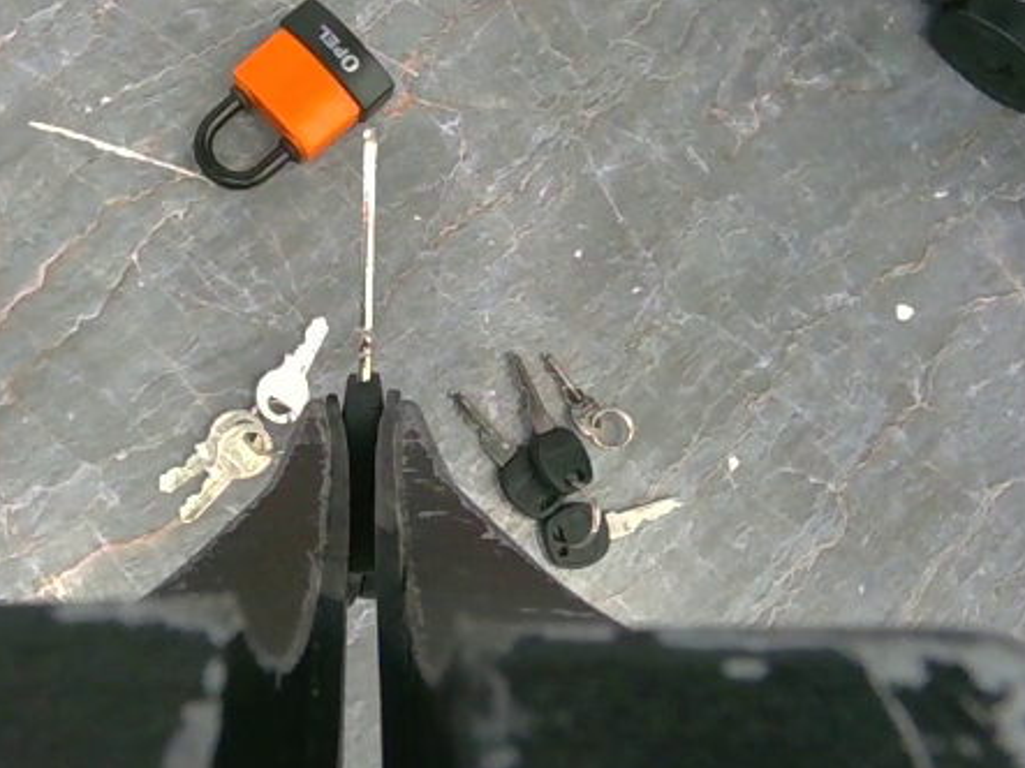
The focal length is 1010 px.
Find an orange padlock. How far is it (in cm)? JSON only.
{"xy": [313, 84], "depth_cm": 35.6}
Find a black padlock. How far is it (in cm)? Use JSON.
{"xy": [1009, 28], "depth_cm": 39.1}
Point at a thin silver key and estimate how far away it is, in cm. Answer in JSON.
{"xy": [498, 449], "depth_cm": 36.0}
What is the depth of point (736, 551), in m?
0.367
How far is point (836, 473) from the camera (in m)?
0.379
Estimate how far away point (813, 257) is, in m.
0.396
